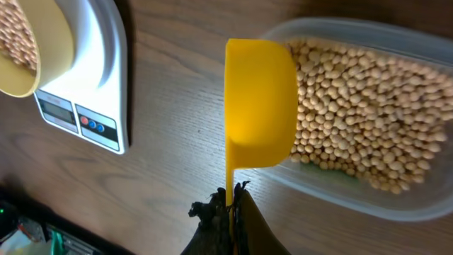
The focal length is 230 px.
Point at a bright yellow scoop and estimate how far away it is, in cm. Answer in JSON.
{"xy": [260, 67], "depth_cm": 9.7}
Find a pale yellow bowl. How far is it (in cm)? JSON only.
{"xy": [47, 23], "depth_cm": 20.5}
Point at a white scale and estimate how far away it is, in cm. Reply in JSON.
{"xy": [82, 99], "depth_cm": 29.2}
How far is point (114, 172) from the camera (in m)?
0.366
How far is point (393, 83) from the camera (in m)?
0.160
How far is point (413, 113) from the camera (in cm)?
16.3
